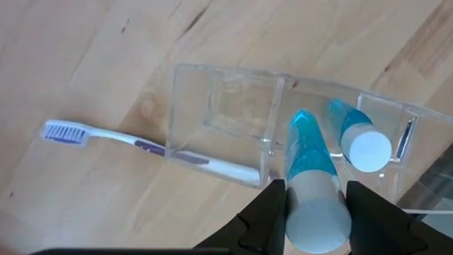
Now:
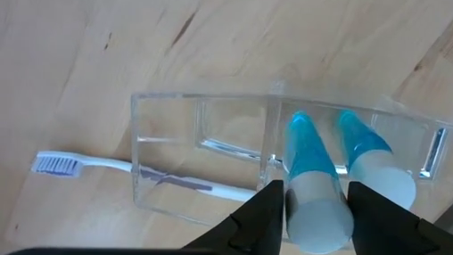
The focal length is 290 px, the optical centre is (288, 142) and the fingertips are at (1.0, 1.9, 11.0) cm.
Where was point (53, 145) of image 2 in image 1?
[61, 115]
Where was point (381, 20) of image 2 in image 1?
[360, 28]
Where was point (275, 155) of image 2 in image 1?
[273, 138]
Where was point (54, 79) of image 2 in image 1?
[70, 54]
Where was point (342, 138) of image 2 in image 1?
[331, 119]
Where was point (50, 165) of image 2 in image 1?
[59, 133]
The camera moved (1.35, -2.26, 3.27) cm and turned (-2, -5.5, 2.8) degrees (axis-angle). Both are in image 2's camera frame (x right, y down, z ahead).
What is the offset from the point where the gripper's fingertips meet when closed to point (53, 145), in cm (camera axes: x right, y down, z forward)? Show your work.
Match in image 1: (61, 115)
Lens distortion: small
With the camera's turn undone = (61, 115) rotated by (2, 5.5, -2.8) degrees = (101, 117)
Parallax in x = 101 - 53 = 48 px
Pixels from centre = 101 - 288 = -187 px
Depth = (focal length * move right - pixels from centre * move ahead) / parallax = (290 * 1.35 - (-187) * 3.27) / 48 = (391.5 - (-611.49)) / 48 = 1002.99 / 48 = 20.9 cm
Right of the camera: about -17.2 cm
Down from the camera: about 0.2 cm
Offset = (right, down, depth) - fingertips = (-17.2, 0.2, 20.9) - (1.0, 1.9, 11.0) = (-18.2, -1.7, 9.9) cm
Between the fingers? no
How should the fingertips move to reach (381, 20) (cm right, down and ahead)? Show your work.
Match in image 1: (360, 28)
Lens distortion: small, but there's too little parallax to triangulate reliably
Depth by eye: about 17.9 cm
Right of the camera = (x - centre x) * depth / focal length = (381 - 288) * 17.9 / 290 = 5.7 cm
Down from the camera = (y - centre y) * depth / focal length = (20 - 142) * 17.9 / 290 = -7.5 cm
Offset = (right, down, depth) - fingertips = (5.7, -7.5, 17.9) - (1.0, 1.9, 11.0) = (4.7, -9.4, 6.9) cm
Between the fingers? no
